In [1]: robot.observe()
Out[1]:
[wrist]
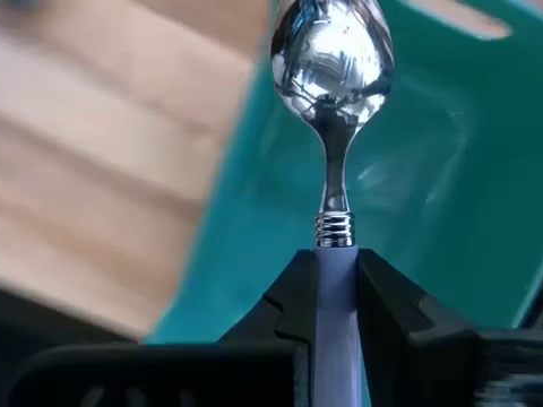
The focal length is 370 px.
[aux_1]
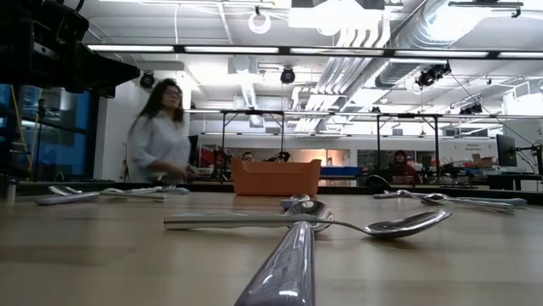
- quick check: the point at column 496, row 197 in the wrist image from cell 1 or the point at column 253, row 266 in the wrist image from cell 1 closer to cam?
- The point at column 496, row 197 in the wrist image from cell 1 is the nearer one.
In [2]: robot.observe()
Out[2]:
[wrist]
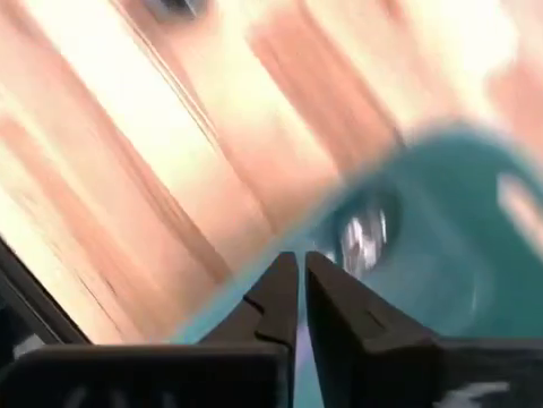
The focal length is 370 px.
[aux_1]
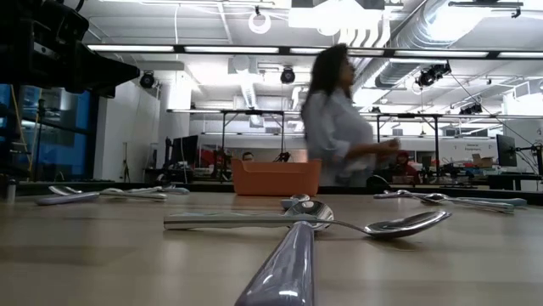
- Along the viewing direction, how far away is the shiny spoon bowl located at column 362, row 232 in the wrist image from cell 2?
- Roughly 22.8 cm from the viewpoint.
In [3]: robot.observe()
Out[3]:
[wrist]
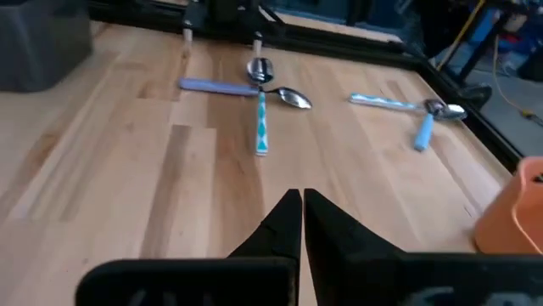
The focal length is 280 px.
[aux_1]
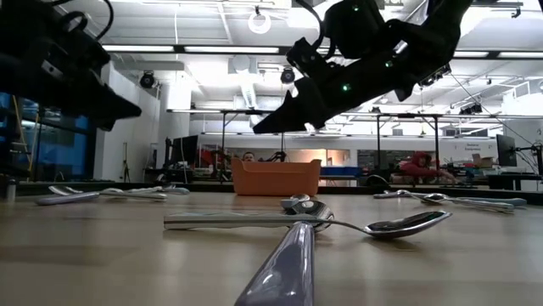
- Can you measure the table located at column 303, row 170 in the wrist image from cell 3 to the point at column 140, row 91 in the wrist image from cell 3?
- About 20.2 cm, straight-line.
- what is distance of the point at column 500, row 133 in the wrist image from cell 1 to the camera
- Depth: 19.5 cm.
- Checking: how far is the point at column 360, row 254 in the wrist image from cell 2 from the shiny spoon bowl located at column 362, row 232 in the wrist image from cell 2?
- I'd say 1.4 cm.
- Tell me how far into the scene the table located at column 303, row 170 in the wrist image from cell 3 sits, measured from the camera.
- 27.1 cm or so.
